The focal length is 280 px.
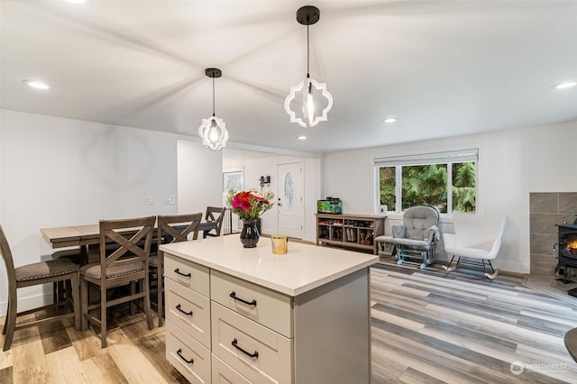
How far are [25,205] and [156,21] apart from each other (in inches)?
115

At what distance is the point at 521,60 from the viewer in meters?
1.92

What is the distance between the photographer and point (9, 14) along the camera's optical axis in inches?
55.0

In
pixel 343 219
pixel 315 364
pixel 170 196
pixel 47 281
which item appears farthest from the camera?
pixel 343 219

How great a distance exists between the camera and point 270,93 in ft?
8.32

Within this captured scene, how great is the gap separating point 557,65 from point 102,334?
403cm

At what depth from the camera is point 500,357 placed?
2135mm

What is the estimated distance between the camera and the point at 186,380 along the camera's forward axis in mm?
1938

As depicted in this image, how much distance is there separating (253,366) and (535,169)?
15.6 ft

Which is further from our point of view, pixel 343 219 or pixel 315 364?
pixel 343 219

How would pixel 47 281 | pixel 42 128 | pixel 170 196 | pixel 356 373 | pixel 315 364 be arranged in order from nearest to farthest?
pixel 315 364
pixel 356 373
pixel 47 281
pixel 42 128
pixel 170 196

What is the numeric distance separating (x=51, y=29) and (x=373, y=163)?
526 cm

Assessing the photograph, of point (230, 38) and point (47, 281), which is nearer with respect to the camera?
point (230, 38)

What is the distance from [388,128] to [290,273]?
10.6ft

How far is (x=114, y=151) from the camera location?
3695 millimetres

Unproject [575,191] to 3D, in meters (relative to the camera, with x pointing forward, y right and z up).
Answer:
(3.77, 3.87, 0.01)

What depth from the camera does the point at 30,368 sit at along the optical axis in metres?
2.04

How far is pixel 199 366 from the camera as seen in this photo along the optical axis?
1.70 meters

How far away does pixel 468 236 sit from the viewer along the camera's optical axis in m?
4.45

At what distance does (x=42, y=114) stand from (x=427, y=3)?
3.85 meters

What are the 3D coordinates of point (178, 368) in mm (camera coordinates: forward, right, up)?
(1867, -731, -1176)

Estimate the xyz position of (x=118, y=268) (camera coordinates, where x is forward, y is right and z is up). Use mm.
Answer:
(2480, -1506, -675)

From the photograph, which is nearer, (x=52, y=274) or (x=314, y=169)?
(x=52, y=274)
